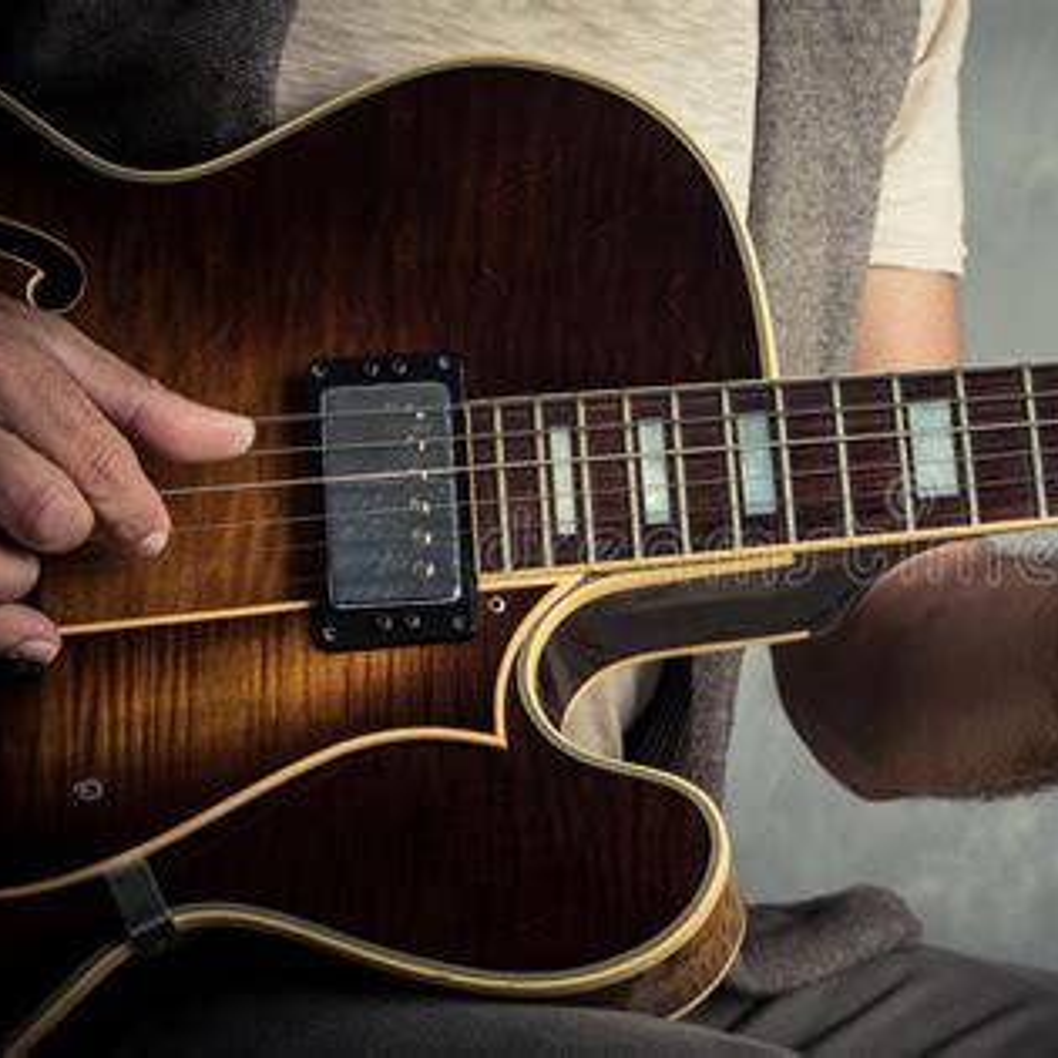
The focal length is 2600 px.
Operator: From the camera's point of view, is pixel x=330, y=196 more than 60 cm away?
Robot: Yes.
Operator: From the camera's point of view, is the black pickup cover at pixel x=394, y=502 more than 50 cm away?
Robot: Yes.
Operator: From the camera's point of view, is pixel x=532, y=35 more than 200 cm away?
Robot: No.
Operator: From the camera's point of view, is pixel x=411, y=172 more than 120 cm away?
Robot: No.
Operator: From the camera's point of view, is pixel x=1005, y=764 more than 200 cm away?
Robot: No.
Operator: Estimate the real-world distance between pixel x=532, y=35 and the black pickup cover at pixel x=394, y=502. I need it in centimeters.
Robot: About 25.4 cm apart.
